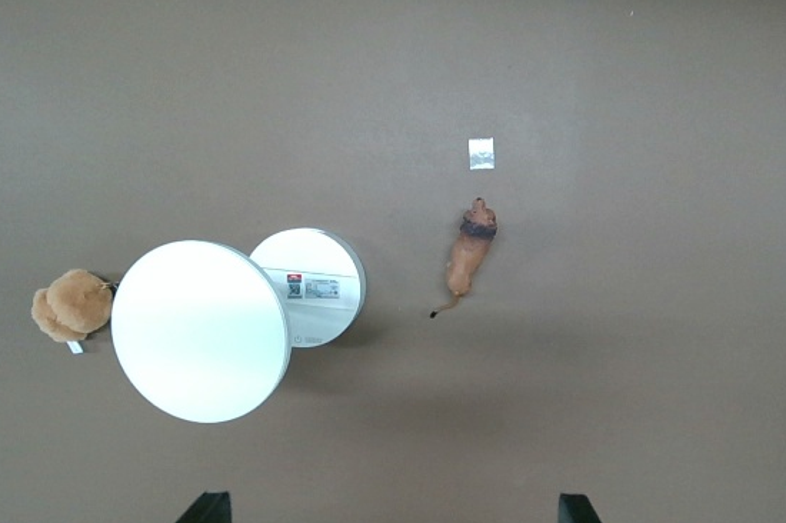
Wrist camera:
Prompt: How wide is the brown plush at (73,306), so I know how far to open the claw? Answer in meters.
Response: 0.081 meters

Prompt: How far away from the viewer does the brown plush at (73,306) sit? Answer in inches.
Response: 21.4 inches

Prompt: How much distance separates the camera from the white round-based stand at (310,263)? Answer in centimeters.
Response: 54.4 centimeters

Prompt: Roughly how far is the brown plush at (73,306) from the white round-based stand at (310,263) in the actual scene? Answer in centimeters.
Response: 24.0 centimeters

